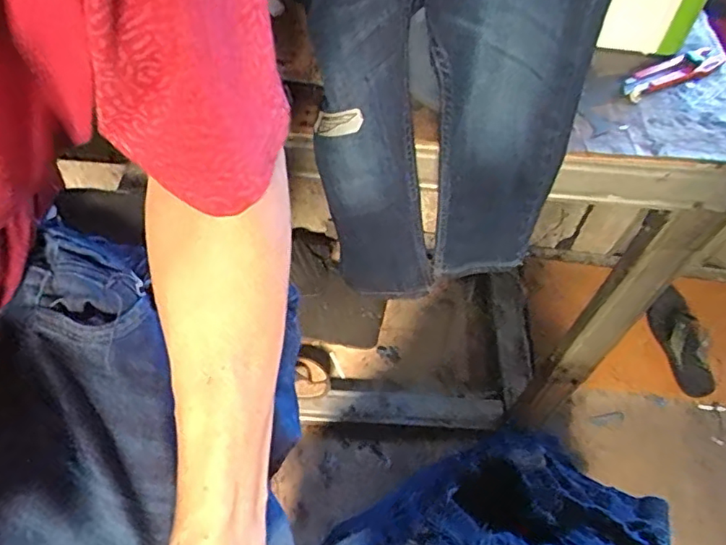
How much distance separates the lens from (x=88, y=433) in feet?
1.139

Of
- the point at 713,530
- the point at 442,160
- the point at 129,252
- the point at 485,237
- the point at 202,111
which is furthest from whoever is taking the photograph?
the point at 713,530

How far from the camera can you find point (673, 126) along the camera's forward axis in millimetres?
657

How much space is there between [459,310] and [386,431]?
33.3cm

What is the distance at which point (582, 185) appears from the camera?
2.212 feet

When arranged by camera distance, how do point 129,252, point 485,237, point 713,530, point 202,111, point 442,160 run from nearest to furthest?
1. point 202,111
2. point 129,252
3. point 442,160
4. point 485,237
5. point 713,530

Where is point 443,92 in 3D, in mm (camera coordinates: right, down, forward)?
(74, -165, 533)

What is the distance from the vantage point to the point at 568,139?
0.617 meters

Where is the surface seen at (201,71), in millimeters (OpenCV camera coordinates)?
(-71, -89, 255)

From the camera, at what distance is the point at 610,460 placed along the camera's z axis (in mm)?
1309

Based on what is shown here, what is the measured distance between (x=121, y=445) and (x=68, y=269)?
0.122 m

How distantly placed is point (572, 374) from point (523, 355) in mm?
293

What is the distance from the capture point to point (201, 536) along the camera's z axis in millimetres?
301

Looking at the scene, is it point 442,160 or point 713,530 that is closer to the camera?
point 442,160

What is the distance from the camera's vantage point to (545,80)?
55.1 cm

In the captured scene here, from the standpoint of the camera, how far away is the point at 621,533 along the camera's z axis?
0.753 m

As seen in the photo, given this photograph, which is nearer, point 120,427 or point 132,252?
point 120,427

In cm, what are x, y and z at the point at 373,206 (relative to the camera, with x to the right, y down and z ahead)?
(1.2, -7.4, 64.8)

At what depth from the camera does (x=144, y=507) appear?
34.3 centimetres

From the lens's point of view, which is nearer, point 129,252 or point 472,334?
point 129,252

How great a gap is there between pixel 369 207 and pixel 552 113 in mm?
213

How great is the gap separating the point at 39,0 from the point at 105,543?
0.282m

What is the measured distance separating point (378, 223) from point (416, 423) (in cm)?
74.6
